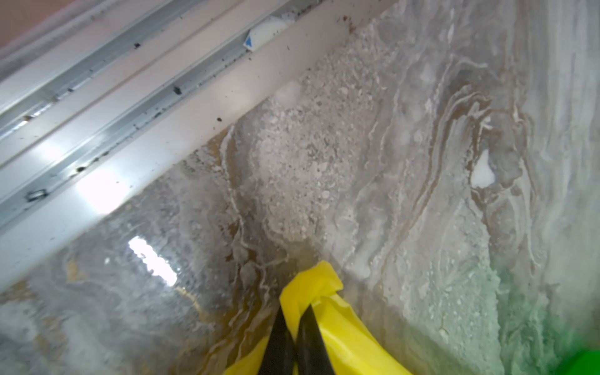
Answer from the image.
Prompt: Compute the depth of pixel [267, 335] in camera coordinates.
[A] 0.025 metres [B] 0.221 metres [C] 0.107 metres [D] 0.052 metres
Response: C

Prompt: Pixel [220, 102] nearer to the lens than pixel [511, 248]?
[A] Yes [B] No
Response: A

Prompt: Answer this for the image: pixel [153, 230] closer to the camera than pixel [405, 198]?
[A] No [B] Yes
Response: B

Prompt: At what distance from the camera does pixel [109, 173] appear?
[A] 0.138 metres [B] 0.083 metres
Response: B

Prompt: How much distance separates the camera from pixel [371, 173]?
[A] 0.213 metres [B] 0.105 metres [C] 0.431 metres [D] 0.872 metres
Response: B

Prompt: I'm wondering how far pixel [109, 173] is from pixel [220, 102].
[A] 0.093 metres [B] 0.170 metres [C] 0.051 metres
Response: C

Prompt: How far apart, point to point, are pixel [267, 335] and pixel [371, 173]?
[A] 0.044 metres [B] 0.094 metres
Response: B

